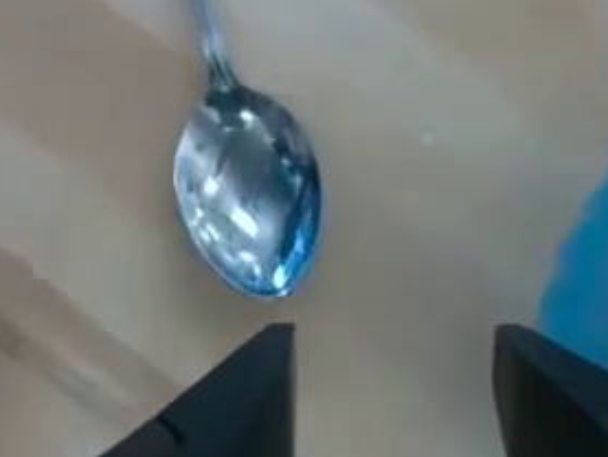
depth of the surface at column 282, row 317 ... 21.1 cm.
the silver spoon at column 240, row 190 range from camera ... 20.4 cm.
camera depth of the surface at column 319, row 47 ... 21.1 cm.
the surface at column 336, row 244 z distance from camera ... 21.1 cm.
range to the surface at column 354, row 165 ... 21.1 cm.
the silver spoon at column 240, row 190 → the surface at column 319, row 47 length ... 4.8 cm.
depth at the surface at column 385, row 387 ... 21.1 cm.
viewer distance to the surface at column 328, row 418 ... 21.1 cm.
